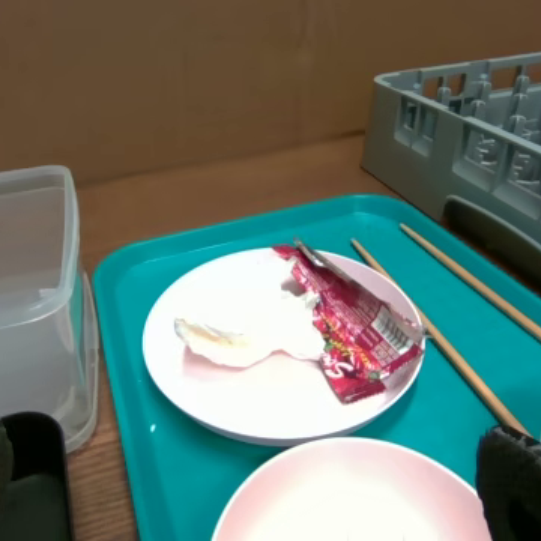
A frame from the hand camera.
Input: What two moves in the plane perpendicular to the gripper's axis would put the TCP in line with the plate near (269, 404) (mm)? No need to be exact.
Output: right by 15; down by 134
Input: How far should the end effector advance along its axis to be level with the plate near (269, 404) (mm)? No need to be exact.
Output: 163
